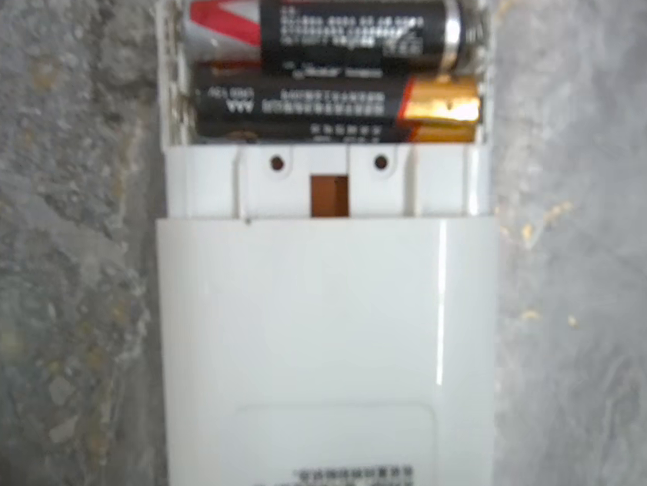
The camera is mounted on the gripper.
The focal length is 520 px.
What is the true length of the battery seen at (302, 37), not its size in pixels? Reply in plain English.
=> It's about 4.6 centimetres long.
